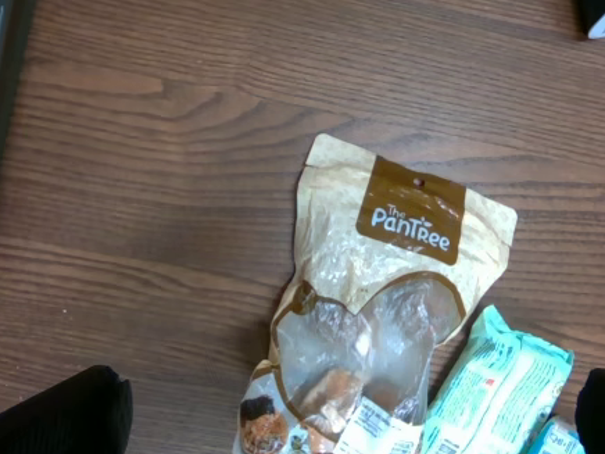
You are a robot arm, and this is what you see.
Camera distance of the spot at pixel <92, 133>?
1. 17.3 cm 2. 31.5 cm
2.
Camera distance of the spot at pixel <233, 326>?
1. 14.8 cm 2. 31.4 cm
2.
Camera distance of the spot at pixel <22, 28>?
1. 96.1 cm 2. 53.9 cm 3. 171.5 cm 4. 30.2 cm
4.
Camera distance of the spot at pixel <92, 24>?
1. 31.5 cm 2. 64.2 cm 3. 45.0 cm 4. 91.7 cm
1.
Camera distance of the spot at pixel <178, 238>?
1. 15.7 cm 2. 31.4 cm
2.
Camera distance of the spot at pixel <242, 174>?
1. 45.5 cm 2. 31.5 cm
2.
